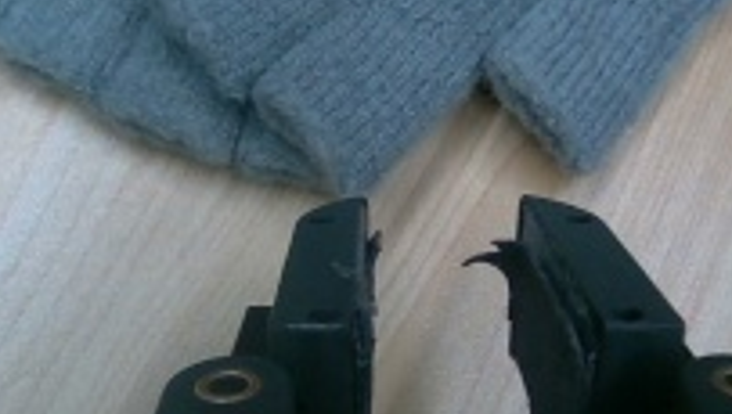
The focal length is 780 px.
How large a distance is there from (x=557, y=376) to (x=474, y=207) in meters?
0.057

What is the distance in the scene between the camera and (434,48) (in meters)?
0.137

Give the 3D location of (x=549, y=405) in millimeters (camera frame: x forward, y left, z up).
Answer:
(90, -22, -23)

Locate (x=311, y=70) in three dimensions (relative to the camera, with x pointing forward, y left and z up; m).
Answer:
(0.132, 0.009, 0.022)

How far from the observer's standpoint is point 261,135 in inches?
5.31

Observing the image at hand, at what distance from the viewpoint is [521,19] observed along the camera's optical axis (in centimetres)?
14.1

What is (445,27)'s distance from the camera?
13.8 cm

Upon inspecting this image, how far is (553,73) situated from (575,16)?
13 mm

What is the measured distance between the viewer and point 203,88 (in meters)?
0.136

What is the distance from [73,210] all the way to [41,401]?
33mm

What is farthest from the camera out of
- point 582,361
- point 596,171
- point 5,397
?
point 596,171

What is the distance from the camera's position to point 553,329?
0.293 ft

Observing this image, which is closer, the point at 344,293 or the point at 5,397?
the point at 344,293

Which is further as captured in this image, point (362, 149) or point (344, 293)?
point (362, 149)

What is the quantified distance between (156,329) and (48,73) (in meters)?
0.048

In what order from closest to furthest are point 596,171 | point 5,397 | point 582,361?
point 582,361, point 5,397, point 596,171

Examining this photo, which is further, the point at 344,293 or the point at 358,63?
the point at 358,63

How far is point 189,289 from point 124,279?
0.036ft

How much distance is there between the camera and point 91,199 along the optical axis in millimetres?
136

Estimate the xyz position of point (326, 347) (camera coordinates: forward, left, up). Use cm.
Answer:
(7.9, 0.4, -1.4)

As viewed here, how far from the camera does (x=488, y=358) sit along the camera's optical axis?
132 mm

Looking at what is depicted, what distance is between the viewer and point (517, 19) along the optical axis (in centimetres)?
14.3
